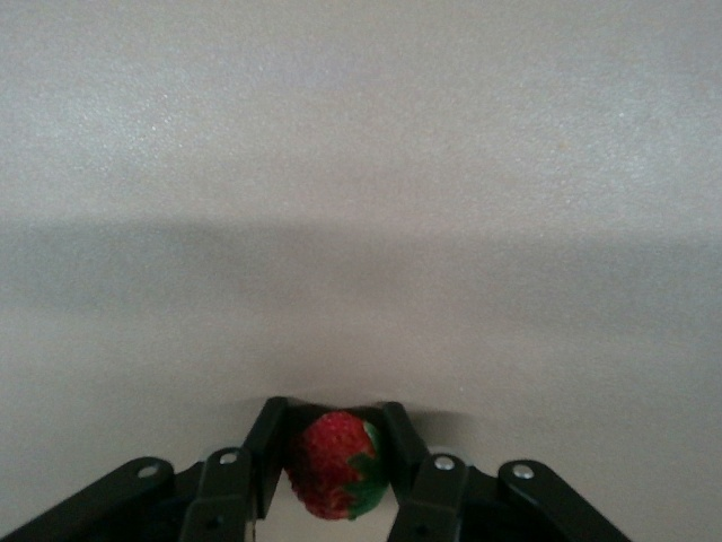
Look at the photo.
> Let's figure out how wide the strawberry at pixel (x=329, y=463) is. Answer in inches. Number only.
1.3
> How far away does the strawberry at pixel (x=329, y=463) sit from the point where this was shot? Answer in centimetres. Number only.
13.5
